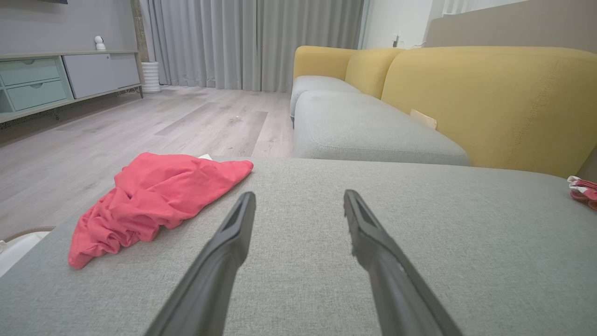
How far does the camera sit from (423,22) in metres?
1.705

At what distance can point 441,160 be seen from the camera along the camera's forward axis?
725mm

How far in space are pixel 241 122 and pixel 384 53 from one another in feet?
4.181

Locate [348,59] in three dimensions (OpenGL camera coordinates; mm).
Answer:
(591, 1418, -2701)

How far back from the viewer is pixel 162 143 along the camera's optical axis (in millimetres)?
1486

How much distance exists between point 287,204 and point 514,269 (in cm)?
28.9

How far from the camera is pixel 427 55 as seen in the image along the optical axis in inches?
45.55

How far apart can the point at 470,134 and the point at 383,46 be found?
6.907 ft

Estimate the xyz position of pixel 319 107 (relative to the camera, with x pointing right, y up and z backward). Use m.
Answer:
(0.099, 0.343, -1.100)

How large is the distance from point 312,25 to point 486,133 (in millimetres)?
3381

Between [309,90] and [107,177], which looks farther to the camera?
[309,90]

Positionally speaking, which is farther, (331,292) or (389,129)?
(389,129)

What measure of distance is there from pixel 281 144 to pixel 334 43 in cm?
267.3

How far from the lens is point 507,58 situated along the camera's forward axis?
70.2cm

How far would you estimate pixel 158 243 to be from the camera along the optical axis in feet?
0.850

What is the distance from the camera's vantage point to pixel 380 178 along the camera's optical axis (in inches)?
16.77

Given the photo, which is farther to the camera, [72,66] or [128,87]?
[128,87]

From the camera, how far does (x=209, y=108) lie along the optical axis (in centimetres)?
239.8

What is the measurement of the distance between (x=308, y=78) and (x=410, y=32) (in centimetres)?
101.8

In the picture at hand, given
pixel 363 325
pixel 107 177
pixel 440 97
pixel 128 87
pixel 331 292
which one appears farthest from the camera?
pixel 128 87

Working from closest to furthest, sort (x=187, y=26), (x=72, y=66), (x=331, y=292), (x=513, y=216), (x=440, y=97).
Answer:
(x=331, y=292)
(x=513, y=216)
(x=440, y=97)
(x=72, y=66)
(x=187, y=26)

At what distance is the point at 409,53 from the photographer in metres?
1.360

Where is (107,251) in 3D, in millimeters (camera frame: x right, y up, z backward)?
(-209, -80, -240)
